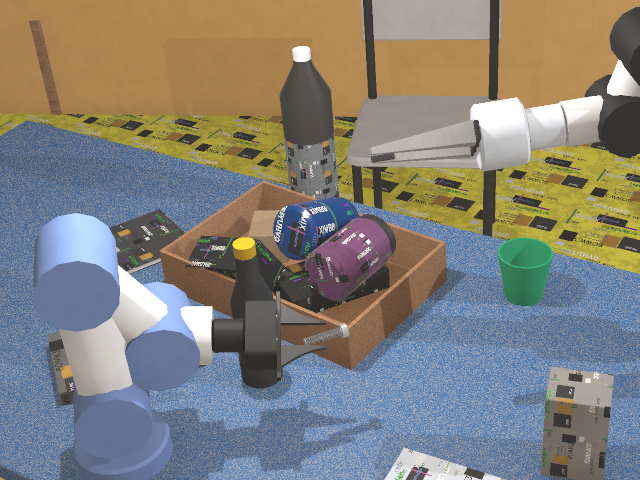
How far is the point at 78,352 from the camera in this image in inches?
48.52

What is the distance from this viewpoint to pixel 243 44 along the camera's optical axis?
4.089 metres

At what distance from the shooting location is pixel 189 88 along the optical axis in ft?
13.919

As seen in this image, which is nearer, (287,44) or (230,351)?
(230,351)

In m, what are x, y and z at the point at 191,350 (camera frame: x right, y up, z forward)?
(-0.162, -0.139, 1.287)

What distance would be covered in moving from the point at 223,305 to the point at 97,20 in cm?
281.6

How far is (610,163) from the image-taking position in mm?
3715

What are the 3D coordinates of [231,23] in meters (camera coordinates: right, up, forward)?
(-0.350, 0.856, 4.047)

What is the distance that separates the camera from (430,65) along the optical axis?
4002 millimetres

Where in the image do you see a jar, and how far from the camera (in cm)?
(350, 257), 152.6 cm

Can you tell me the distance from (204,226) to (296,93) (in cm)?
27.0

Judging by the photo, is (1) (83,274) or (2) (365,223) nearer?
(1) (83,274)

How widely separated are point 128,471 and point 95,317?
241mm

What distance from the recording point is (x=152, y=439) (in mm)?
1349

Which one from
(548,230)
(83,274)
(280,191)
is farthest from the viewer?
(548,230)

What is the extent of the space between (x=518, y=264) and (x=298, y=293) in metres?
0.350

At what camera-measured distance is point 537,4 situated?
3.794m

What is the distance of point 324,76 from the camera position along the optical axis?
410.6 cm
